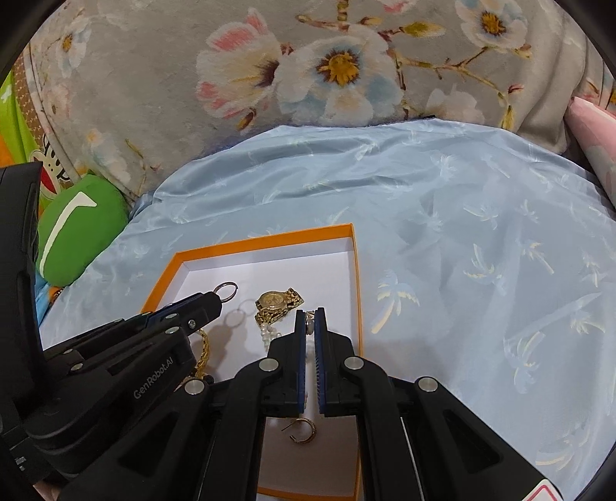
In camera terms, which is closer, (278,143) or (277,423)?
(277,423)

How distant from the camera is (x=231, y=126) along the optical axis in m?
0.397

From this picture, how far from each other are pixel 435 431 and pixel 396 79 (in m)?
0.456

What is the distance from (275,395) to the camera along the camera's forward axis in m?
0.068

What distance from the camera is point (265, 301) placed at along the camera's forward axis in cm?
18.7

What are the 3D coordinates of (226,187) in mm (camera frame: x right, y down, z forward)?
(-139, -122, 374)

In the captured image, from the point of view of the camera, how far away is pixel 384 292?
18.5cm

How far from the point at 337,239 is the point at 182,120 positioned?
0.414 metres

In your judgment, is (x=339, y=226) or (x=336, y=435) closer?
(x=336, y=435)

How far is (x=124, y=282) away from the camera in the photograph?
30.5 centimetres

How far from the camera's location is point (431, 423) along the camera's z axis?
0.049 m

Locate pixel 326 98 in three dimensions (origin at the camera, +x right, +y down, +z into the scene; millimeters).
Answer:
(30, -280, 347)

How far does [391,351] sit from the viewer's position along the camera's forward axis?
0.148 metres

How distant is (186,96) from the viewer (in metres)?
0.330

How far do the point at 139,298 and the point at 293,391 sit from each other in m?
0.295

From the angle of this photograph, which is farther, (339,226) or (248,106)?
(248,106)

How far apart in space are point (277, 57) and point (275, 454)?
48.8 centimetres

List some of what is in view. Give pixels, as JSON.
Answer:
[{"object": "pearl strand", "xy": [268, 333]}, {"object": "gold hoop earring", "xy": [304, 432]}]
